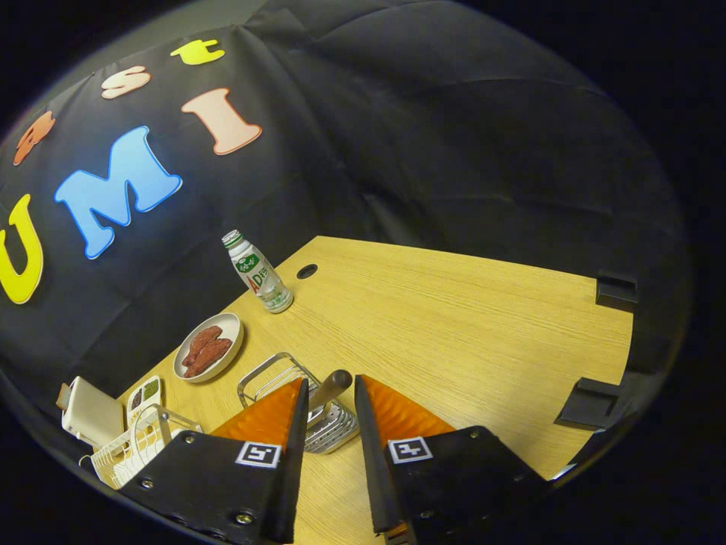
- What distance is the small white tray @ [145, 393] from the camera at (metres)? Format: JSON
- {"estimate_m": 0.329}
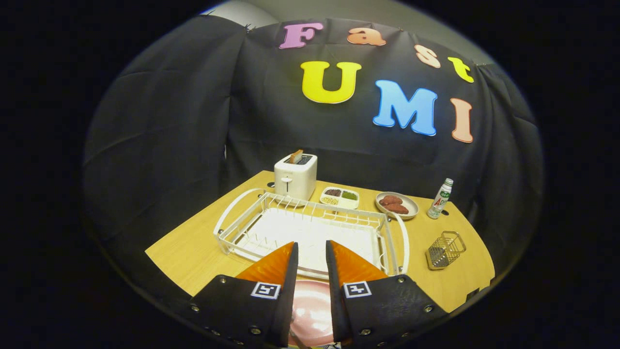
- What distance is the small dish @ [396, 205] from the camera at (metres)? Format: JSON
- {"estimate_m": 0.607}
